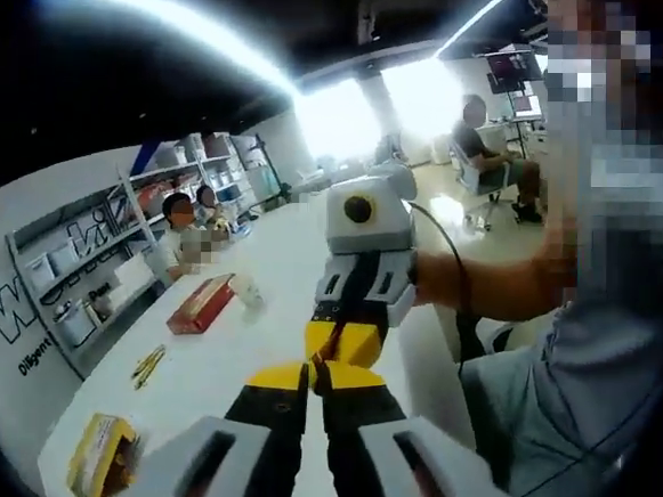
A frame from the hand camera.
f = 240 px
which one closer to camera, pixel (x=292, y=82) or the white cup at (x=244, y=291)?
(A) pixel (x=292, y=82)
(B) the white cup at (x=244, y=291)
B
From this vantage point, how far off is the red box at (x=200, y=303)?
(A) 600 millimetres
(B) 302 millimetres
A
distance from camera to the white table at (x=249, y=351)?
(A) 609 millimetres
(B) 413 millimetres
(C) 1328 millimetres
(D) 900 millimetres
B
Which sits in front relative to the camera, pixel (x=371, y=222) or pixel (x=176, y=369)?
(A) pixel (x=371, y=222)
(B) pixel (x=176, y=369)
A
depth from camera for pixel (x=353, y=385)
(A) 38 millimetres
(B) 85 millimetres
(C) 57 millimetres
B
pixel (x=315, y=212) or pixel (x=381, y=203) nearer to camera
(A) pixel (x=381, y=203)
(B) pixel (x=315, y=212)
A
